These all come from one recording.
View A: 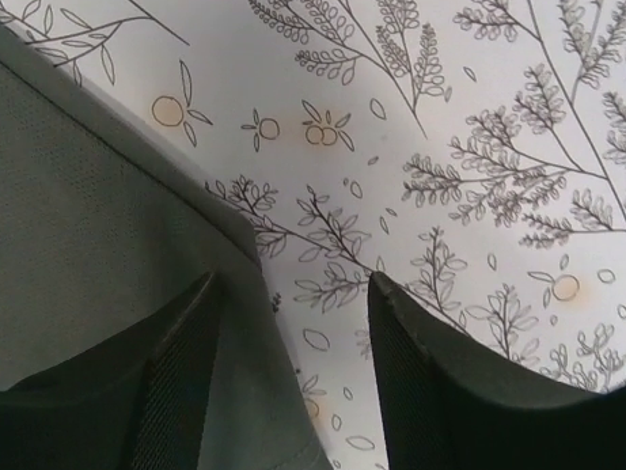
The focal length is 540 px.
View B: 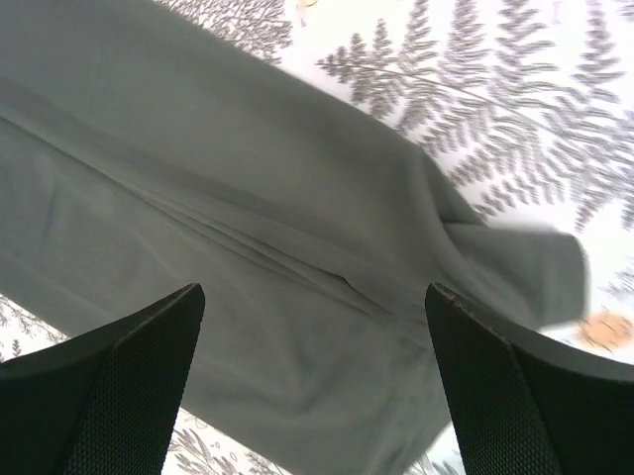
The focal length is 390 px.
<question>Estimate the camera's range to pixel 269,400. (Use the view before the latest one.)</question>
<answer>174 millimetres</answer>
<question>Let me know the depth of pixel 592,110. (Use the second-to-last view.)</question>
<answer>154 millimetres</answer>
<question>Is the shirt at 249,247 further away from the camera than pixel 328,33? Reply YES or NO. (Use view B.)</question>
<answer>YES</answer>
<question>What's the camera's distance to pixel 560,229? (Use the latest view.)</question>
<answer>175 millimetres</answer>
